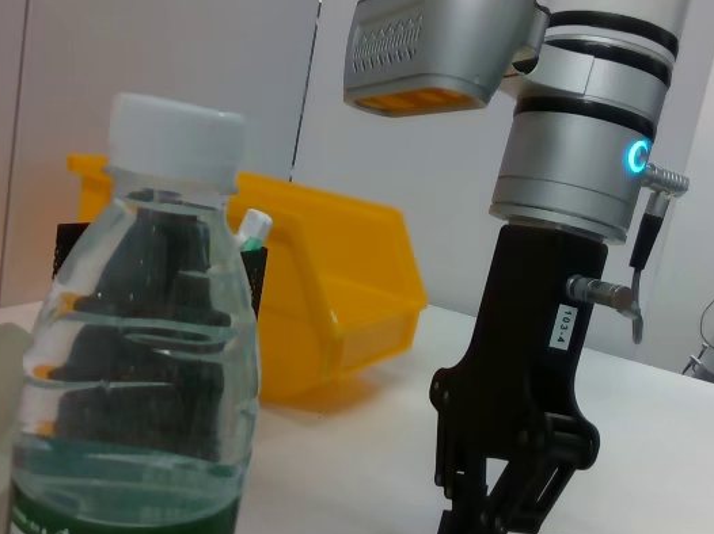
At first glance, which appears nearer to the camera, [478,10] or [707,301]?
[478,10]

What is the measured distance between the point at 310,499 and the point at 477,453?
100mm

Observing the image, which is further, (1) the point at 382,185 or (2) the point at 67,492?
(1) the point at 382,185

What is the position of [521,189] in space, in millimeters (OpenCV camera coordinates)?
(67, -32, 339)

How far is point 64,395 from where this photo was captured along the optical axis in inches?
7.36

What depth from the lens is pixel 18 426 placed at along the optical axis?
0.198 metres

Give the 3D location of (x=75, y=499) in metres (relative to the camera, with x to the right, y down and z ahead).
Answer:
(-0.064, 0.053, 0.188)

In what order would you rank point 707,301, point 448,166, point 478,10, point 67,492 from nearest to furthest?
point 67,492 < point 478,10 < point 448,166 < point 707,301

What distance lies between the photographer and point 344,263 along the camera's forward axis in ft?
1.981

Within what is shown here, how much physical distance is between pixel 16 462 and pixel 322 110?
0.749 m

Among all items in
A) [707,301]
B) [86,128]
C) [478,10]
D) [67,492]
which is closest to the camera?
[67,492]

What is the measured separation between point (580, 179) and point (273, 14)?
56.1 centimetres

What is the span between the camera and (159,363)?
188 millimetres

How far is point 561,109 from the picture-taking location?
0.332 m

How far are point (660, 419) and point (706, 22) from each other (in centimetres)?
38.4

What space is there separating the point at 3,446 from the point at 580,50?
0.922ft

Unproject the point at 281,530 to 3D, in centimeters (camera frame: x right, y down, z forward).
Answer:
(-3.4, 11.9, 37.0)

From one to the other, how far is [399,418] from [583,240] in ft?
0.773

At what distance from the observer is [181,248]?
193mm

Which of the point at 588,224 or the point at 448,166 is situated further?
the point at 448,166

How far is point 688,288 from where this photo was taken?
2.465 metres

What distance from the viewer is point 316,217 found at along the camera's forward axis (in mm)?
610

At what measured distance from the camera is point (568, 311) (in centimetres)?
33.2
